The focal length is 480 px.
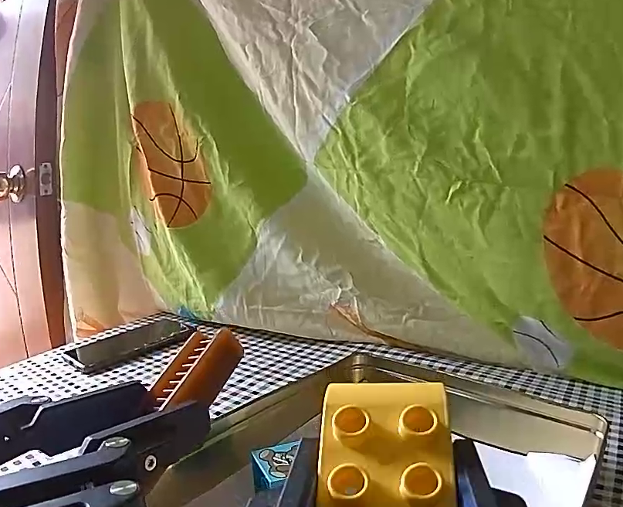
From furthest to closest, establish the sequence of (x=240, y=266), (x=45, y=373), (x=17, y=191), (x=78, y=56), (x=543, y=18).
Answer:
(x=17, y=191), (x=78, y=56), (x=240, y=266), (x=45, y=373), (x=543, y=18)

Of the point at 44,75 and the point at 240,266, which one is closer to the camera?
the point at 240,266

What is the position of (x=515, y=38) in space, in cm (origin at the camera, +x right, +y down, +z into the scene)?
(17.1, -19.9, 36.6)

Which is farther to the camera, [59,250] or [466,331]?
[59,250]

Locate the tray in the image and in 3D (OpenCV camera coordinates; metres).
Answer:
(533, 424), at (0.146, 0.111, 0.275)

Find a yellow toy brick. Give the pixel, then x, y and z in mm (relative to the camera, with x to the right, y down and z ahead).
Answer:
(386, 494), at (15, 51, 90)

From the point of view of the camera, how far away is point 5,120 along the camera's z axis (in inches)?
28.55

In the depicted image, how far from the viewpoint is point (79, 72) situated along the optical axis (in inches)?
24.51

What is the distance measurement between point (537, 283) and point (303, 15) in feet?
1.179

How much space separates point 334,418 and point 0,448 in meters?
0.125

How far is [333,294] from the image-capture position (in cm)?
51.4

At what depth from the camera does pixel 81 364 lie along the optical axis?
0.458m

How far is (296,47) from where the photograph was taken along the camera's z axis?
471 millimetres

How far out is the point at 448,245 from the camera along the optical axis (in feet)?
1.412

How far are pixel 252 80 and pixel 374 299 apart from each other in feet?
0.921

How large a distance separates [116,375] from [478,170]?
1.313 ft

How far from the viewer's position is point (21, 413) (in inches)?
5.59

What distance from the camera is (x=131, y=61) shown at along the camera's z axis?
22.88 inches

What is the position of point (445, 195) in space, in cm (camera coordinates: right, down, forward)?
(12.1, -5.5, 42.1)
